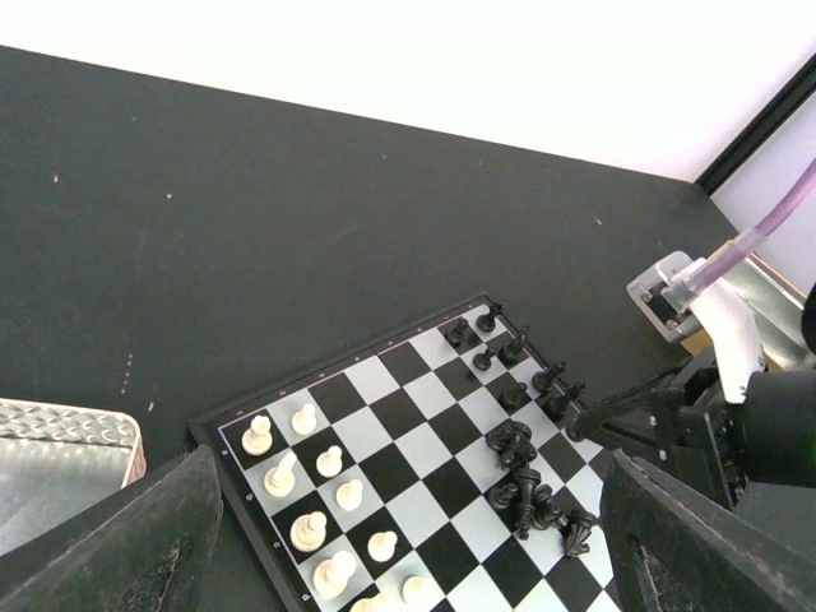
1. In the left-right direction, how far is the pawn seen at <329, 462> from the fingers?
A. left 2.1 inches B. right 2.1 inches
A
2. How far forward must the end effector still travel before its fingertips come level with the board seen at <406, 404>?
A. 2.2 inches B. 1.1 inches C. 4.4 inches D. 9.0 inches
D
